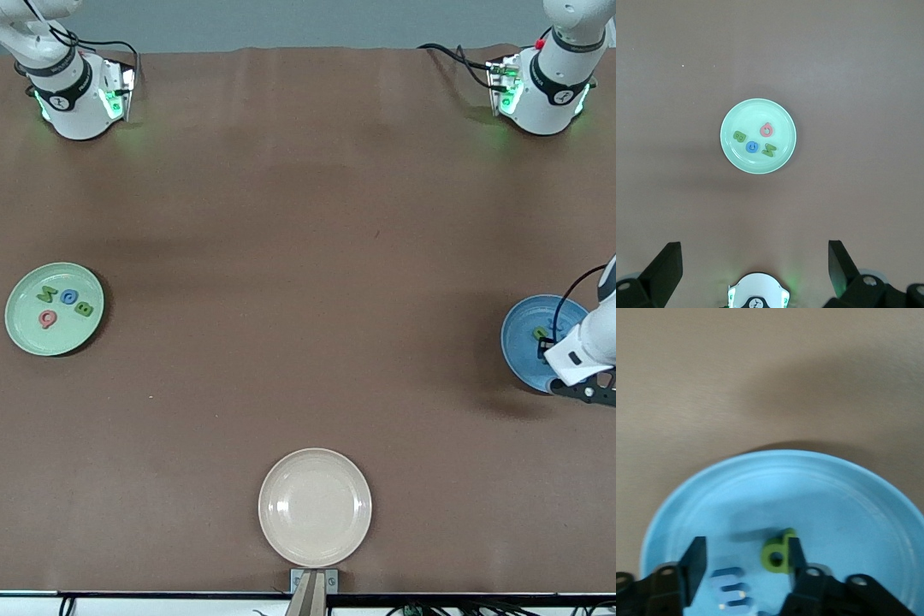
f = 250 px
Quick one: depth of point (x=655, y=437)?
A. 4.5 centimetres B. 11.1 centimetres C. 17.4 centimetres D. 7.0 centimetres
C
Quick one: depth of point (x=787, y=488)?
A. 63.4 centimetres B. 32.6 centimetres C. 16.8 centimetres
C
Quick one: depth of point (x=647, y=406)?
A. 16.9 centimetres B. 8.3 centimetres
A
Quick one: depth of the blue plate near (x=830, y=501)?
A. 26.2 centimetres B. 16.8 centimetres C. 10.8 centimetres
B
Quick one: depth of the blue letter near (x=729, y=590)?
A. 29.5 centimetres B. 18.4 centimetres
B
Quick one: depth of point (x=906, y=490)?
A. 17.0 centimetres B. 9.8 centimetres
A
